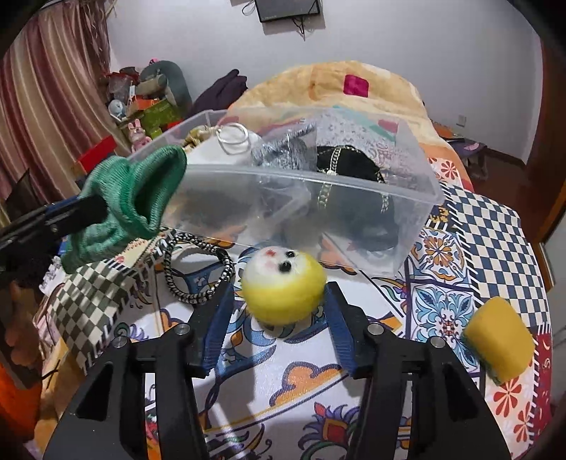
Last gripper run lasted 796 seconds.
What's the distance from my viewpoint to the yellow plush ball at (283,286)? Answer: 106 mm
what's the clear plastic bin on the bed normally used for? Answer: storing and carrying things
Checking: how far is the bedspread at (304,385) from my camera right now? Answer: 99 mm
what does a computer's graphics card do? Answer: It renders images and video and sends them to the display.
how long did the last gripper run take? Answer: The last gripper run took 796 seconds.
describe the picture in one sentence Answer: A black robot gripper is at a yellow and white plush ball on a patterned bedspread, with a clear plastic bin of items behind it and another gripper holding a green cloth item on the left.
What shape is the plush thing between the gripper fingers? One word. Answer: Round
